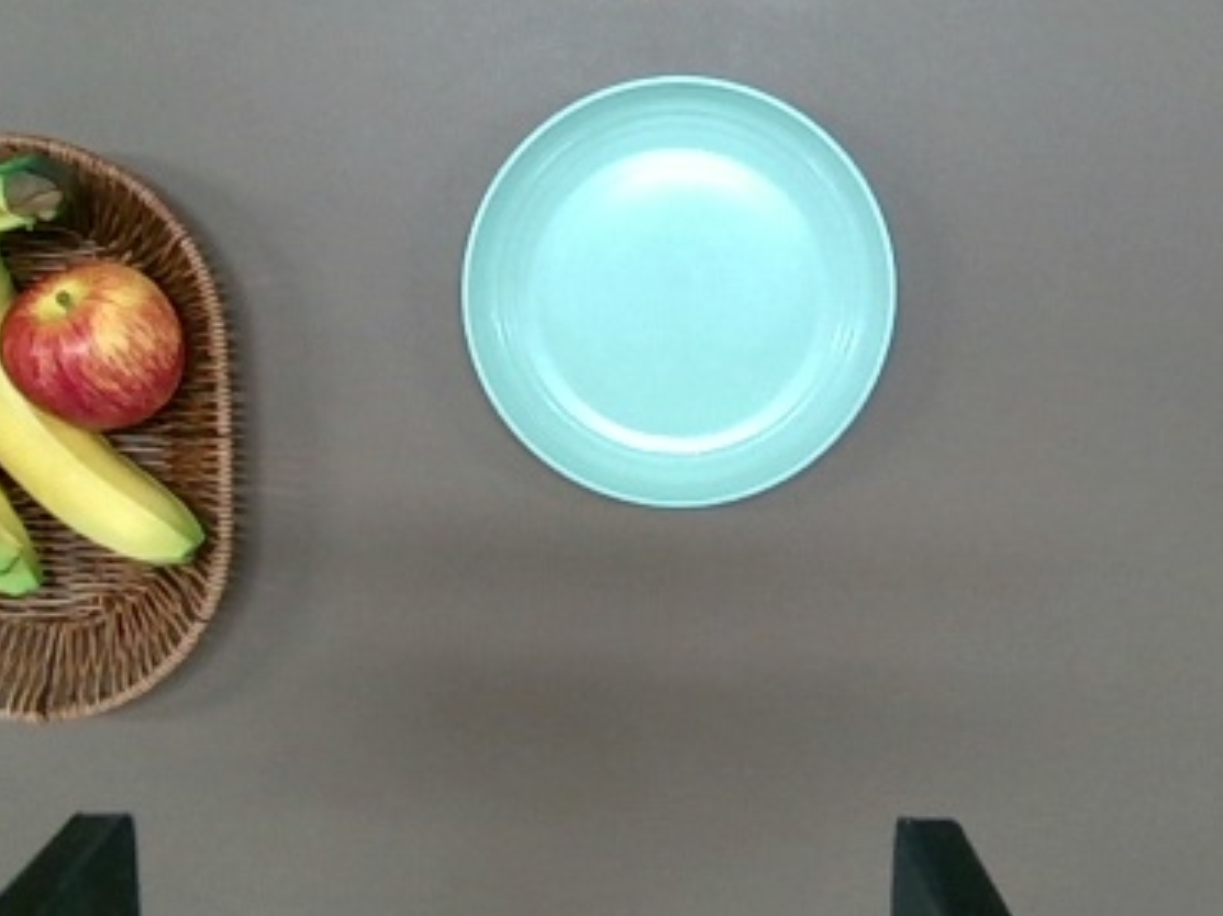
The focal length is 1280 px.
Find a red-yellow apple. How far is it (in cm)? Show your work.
Location: (87, 341)
Edge pixels: (18, 387), (172, 311)
Span in pixels = √((172 − 18)² + (387 − 311)²) = 172 px
Physical span ≈ 7.4 cm
Depth = focal length × physical span ÷ span in pixels = 1280 × 7.4 ÷ 172 = 55.1 cm
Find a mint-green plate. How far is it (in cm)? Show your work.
Location: (680, 285)
Edge pixels: (463, 291), (894, 291)
Span in pixels = 894 − 463 = 431 px
Physical span ≈ 19.8 cm
Depth = focal length × physical span ÷ span in pixels = 1280 × 19.8 ÷ 431 = 58.8 cm
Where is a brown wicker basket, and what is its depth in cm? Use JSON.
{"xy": [74, 647], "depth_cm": 63.3}
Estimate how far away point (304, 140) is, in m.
0.61
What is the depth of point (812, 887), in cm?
63.8
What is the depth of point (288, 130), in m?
0.61
